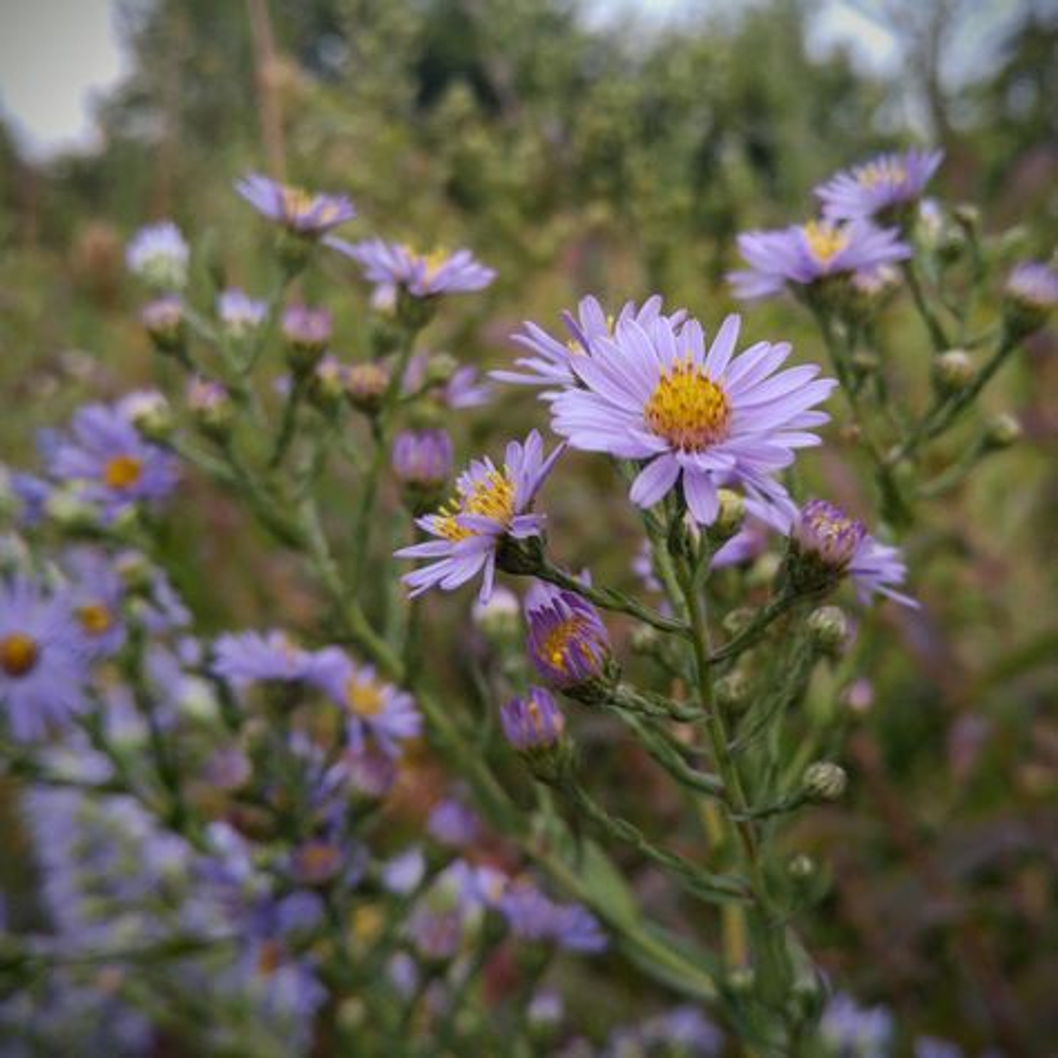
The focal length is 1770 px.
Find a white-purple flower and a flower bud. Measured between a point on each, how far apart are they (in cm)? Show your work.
White-purple flower: pixel (693, 411), depth ≈ 17.8 cm
Flower bud: pixel (306, 335), depth ≈ 24.3 cm
Gap across the image ≈ 4.9 cm
Depth gap = 24.3 - 17.8 = 6.5 cm
Distance = √(gap across the image² + depth gap²) = √(4.9² + 6.5²) = 8.1 cm
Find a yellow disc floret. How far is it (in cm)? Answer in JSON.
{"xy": [688, 407], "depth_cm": 17.8}
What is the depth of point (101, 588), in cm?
28.5
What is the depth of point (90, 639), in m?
0.280
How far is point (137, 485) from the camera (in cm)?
27.2
